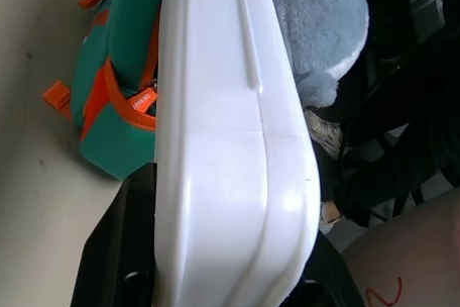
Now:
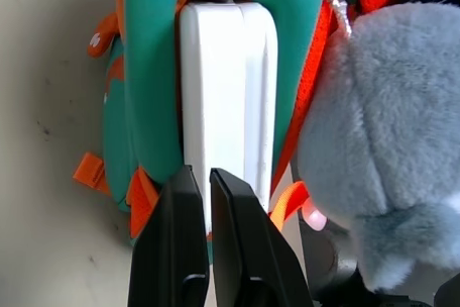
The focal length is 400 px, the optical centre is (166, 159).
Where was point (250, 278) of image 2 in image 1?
on the gripper
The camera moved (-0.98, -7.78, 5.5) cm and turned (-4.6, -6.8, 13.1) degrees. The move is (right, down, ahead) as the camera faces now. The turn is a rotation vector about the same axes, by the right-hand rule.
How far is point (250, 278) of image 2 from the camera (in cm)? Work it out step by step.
Same point in image 1: it moves with the camera, so can't triangulate
Estimated depth ≈ 8.1 cm
